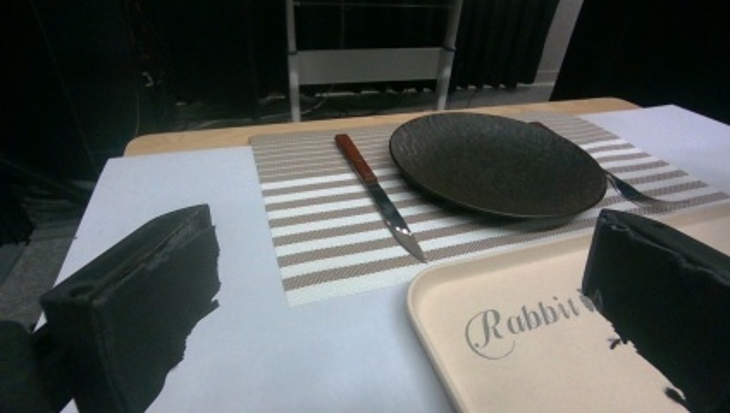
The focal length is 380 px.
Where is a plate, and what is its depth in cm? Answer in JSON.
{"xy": [493, 162], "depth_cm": 39.2}
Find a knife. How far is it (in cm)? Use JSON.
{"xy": [396, 224], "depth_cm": 30.9}
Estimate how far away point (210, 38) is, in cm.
153.2
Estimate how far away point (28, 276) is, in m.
1.06
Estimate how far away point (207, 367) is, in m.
0.20
